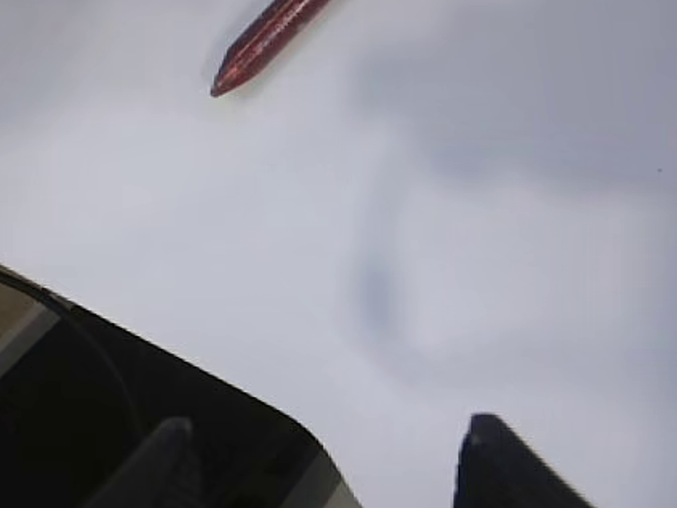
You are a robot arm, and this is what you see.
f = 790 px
Give me the depth of point 76,84. In metres, please. Leave out the unit.
0.323

What's the z-distance of point 248,359 from the camera, in metres? Leave out the unit.
0.321

Can you tell how far point 327,7 is from the camera, in metres? Leave out the unit.
0.299

Could you tell me how far apart point 164,66 and point 319,102 really are, in metres? Leave out the unit.
0.064

What's the distance from my viewpoint to point 319,102, in metres? Leave out the unit.
0.303

what is distance between point 248,359 and point 246,201
In metres, please. Leave out the unit.
0.064

